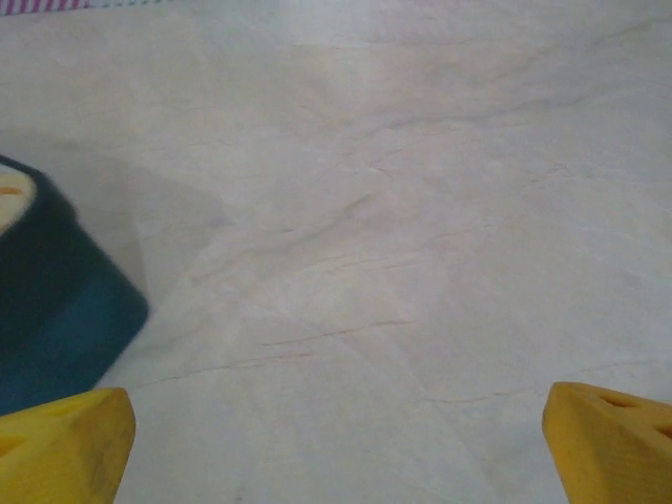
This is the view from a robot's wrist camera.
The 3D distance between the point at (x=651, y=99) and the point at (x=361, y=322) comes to 22 cm.
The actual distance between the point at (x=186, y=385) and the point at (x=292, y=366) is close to 4 cm.
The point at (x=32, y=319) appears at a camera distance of 12 cm.
